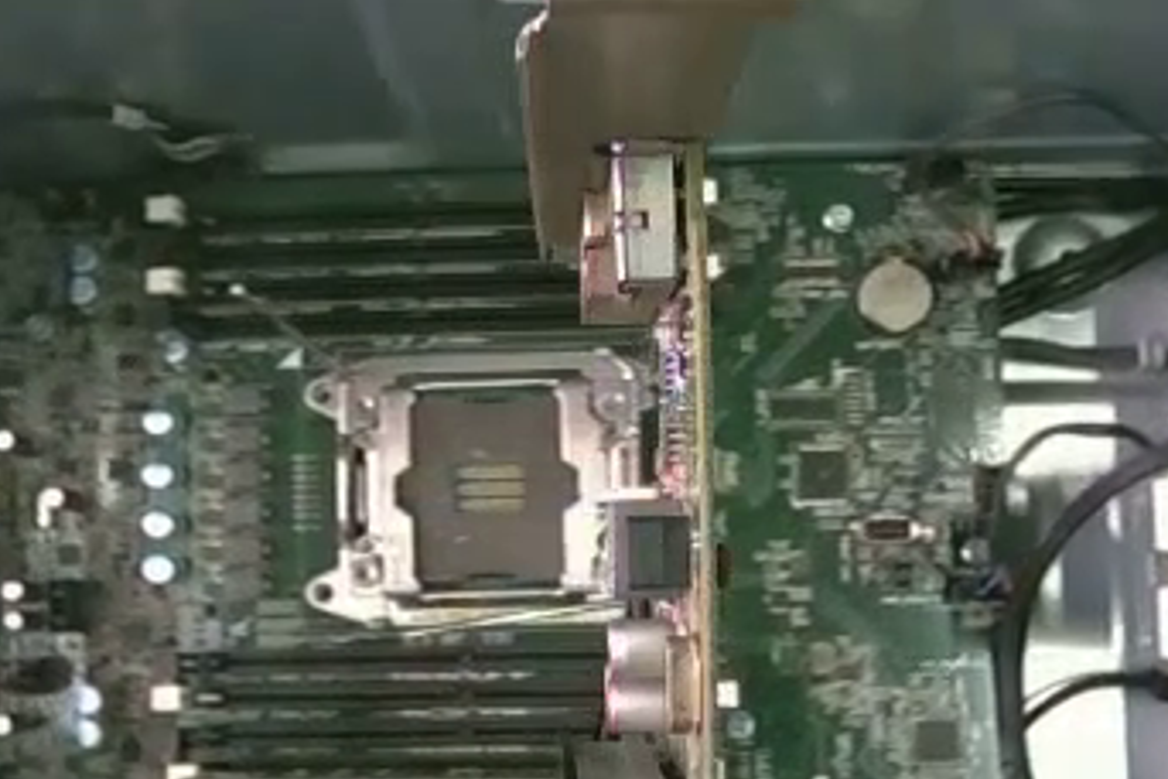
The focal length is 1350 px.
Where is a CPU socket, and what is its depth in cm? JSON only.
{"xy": [483, 466], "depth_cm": 37.6}
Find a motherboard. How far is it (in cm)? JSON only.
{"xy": [254, 473], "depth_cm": 37.7}
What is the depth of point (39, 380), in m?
0.385
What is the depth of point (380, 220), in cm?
38.2
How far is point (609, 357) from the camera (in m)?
0.375
